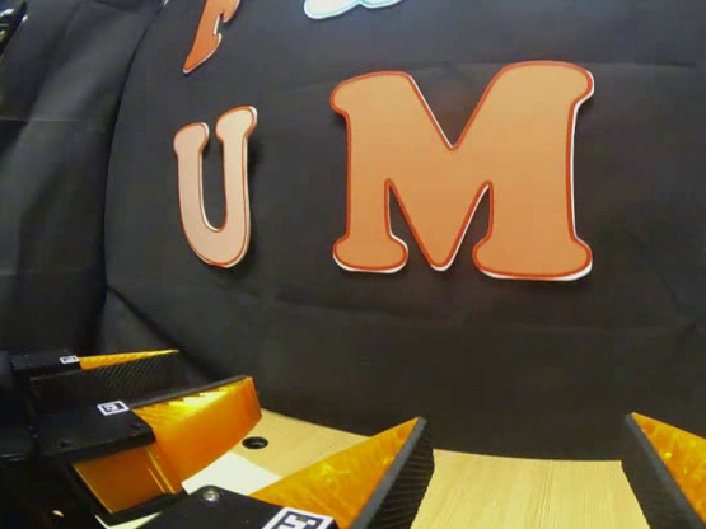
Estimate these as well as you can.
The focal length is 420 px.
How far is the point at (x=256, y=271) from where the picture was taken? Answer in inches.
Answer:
29.6 in
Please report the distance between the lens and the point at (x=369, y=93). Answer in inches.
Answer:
22.6 in
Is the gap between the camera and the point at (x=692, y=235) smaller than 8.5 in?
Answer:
no
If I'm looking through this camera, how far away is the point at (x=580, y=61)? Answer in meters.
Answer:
0.408 m
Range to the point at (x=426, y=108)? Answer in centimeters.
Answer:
52.8 cm
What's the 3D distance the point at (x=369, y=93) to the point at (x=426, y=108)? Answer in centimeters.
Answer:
10.3 cm
